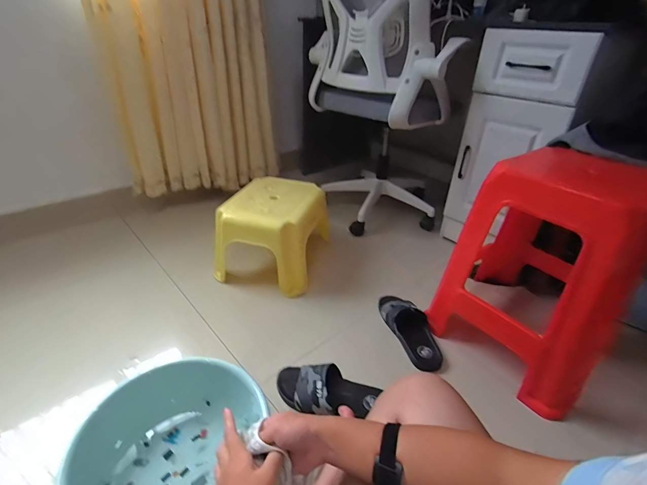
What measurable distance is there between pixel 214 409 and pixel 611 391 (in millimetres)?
901

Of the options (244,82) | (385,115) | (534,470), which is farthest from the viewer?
(244,82)

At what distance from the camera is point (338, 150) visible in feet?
6.90

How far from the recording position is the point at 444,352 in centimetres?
91.2

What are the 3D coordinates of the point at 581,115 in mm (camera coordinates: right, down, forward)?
(641, -315, 867)

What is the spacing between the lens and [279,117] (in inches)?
76.31

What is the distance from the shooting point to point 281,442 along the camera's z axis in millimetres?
475

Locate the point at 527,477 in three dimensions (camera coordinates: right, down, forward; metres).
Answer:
(0.214, 0.246, 0.366)

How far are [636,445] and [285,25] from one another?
1911mm

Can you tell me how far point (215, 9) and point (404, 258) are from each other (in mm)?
1204

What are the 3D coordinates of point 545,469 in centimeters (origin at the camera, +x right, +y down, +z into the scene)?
(23.2, 23.7, 36.4)

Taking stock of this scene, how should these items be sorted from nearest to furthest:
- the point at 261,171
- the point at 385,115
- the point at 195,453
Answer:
1. the point at 195,453
2. the point at 385,115
3. the point at 261,171

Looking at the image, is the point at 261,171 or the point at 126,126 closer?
the point at 126,126

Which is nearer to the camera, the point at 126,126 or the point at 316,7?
the point at 126,126

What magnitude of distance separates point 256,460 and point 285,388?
297mm

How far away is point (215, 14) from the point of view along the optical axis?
51.99 inches

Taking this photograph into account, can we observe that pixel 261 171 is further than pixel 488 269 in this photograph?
Yes

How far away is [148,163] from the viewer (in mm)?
1439

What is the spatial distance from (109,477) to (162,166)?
1.18 meters

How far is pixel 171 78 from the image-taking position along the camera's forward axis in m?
1.36

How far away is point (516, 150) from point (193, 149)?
1.25 meters

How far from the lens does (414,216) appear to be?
61.28 inches

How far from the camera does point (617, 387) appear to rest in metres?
0.81
